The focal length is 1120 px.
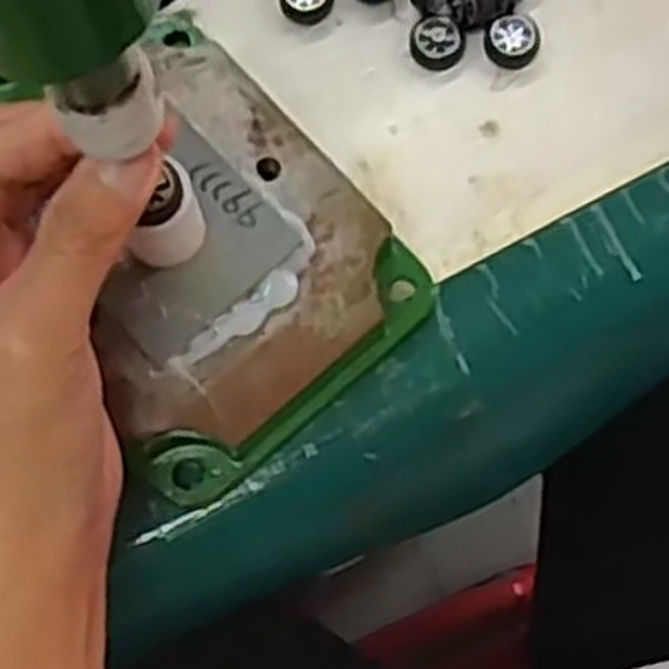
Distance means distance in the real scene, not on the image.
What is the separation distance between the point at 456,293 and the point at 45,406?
0.547 ft

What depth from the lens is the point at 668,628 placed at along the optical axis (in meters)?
0.600

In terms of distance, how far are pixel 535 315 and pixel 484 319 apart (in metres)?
0.018

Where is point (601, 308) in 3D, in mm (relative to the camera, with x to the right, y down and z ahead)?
(96, -9, 401)

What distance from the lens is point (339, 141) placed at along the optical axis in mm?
412

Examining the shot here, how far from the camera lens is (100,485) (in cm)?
31.2

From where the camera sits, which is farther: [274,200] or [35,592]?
[274,200]

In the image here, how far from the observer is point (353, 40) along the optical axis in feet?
1.382

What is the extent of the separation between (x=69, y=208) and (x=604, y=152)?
0.210m

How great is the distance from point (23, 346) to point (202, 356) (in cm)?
8.5

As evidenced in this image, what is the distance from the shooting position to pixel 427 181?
0.405 m

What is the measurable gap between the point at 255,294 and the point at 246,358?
0.021 m

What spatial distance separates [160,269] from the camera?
1.168 feet

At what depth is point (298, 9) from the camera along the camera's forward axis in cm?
41.7

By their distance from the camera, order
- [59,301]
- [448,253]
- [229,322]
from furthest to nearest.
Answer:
[448,253]
[229,322]
[59,301]

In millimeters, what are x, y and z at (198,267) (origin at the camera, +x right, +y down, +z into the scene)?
(-43, -21, 357)

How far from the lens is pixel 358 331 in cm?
36.0

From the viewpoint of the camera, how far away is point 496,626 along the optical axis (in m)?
0.617

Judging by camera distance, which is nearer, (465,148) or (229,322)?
(229,322)

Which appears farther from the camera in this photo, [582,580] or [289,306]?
[582,580]

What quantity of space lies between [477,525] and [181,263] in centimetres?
80.9

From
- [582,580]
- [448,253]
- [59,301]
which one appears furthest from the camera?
[582,580]

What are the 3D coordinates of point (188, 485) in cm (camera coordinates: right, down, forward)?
(-4.9, 5.1, 37.5)
